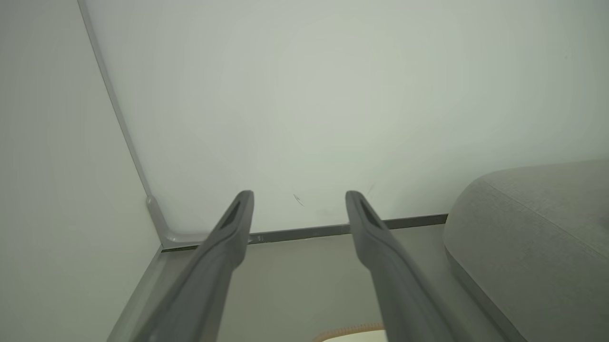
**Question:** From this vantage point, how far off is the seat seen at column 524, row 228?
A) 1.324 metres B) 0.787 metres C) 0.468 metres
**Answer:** C

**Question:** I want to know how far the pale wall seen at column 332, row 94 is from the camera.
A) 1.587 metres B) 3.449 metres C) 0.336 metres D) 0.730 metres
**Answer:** D

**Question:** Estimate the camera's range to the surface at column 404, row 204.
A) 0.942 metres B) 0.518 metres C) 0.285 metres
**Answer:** A

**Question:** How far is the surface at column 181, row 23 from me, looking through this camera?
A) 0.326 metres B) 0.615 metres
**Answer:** B

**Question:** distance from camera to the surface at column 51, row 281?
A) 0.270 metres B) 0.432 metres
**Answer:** B

